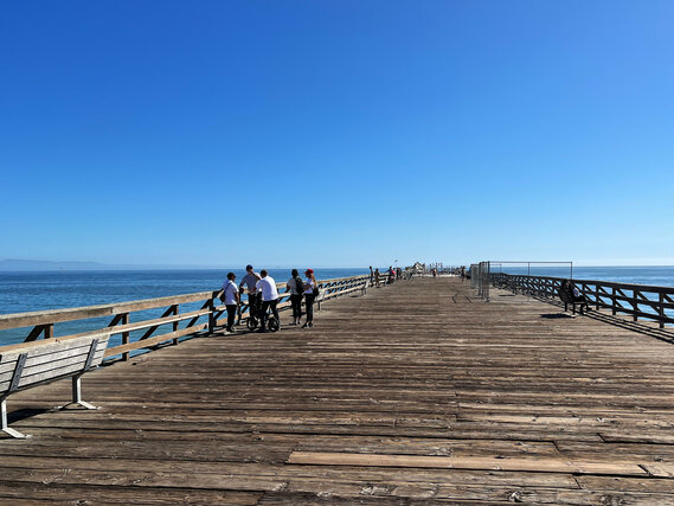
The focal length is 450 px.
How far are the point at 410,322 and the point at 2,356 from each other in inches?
422

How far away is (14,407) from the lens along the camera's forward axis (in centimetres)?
562

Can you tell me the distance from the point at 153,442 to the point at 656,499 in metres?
4.14

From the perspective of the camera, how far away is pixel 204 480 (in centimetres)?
352

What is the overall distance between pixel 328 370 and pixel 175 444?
3359mm

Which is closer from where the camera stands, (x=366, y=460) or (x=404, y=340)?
(x=366, y=460)

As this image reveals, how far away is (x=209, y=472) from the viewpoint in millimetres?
3662

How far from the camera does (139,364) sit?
8.09 m

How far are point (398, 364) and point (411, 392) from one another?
5.85 feet

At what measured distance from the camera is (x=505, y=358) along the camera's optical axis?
317 inches

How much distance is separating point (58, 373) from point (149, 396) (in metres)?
1.30

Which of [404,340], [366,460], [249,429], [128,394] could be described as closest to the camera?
[366,460]

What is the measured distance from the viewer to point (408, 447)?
13.3 feet

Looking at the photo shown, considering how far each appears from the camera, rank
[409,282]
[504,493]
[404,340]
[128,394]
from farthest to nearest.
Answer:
1. [409,282]
2. [404,340]
3. [128,394]
4. [504,493]

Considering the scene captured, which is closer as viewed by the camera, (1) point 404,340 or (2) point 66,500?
(2) point 66,500

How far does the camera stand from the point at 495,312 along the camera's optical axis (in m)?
16.3

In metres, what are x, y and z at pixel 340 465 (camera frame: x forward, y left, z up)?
(3.73, -0.03, -1.74)

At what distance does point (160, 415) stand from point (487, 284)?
1923 centimetres

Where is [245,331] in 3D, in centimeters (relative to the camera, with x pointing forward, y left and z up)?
(1212, 241, -209)

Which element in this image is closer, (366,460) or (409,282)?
(366,460)

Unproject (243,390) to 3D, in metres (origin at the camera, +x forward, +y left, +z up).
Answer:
(6.18, 1.26, -1.86)

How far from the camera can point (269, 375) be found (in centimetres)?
707

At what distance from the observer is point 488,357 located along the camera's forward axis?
815cm
